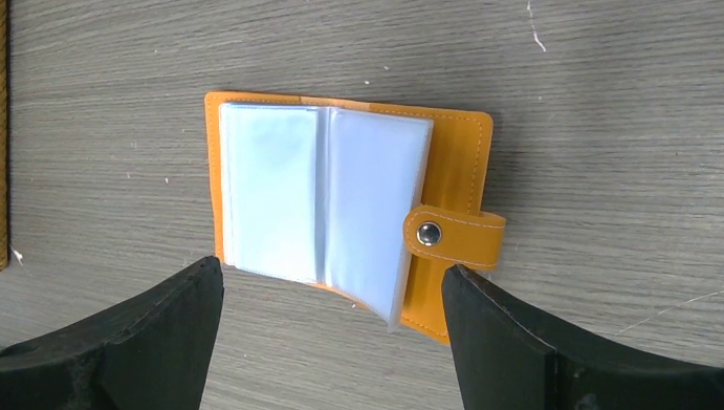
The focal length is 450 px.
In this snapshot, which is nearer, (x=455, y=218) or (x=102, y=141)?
(x=455, y=218)

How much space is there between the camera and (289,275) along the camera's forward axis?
9.86 inches

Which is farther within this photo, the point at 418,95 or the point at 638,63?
the point at 418,95

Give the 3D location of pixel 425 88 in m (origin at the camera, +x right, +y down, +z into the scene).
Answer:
(0.029, -0.054, 0.214)

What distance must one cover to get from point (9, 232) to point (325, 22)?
33.6 cm

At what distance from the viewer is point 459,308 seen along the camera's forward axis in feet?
0.425

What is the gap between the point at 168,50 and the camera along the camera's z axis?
266mm

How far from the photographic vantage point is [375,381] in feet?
0.851

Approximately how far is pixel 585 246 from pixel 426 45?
114mm

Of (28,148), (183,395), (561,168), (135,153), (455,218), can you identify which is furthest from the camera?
(28,148)

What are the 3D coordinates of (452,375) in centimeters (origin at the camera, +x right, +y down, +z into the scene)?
(4.8, 9.1, 24.0)

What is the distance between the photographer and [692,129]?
0.589 feet

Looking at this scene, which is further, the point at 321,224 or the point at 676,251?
the point at 321,224

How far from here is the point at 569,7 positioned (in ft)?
0.612

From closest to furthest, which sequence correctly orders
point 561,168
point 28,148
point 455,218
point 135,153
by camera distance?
point 455,218, point 561,168, point 135,153, point 28,148

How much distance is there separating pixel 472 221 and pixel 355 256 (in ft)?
0.226

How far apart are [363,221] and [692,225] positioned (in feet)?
0.445

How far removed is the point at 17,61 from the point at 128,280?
17.8 cm

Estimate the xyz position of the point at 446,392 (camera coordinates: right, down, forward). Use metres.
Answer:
(0.046, 0.102, 0.244)

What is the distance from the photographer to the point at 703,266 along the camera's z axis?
187 millimetres

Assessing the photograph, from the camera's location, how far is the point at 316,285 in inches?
9.92

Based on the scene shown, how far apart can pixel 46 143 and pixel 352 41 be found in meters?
0.254

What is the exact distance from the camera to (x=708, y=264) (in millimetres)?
186
